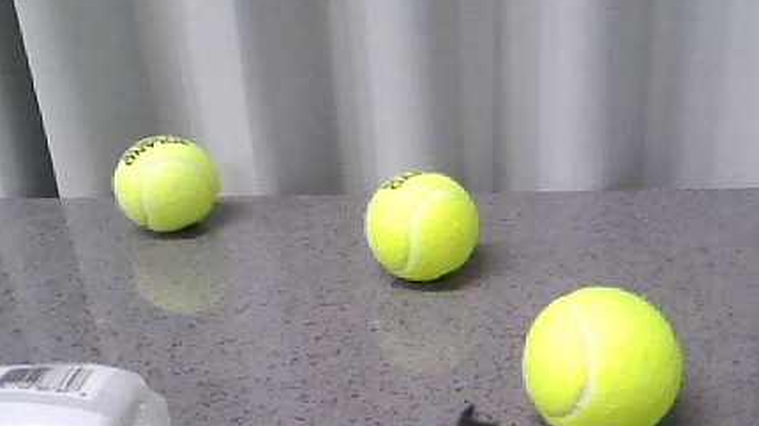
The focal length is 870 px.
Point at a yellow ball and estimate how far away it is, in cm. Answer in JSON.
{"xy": [420, 221], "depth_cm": 50.2}
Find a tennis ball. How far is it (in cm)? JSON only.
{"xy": [601, 368], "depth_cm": 35.1}
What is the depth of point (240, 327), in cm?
49.4
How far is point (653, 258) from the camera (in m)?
0.559
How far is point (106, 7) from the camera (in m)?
0.650
